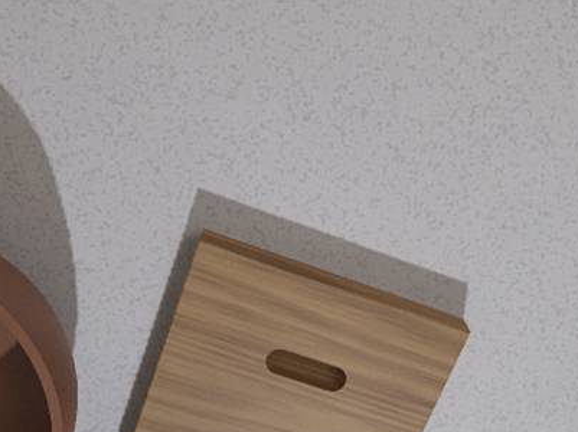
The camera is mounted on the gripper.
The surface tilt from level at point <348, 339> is 0 degrees.
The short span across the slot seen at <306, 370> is 0.3 in.
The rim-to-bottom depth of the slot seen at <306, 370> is 0.2 in.
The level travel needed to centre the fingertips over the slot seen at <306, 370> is 1.1 in.
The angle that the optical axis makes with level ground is 75 degrees.
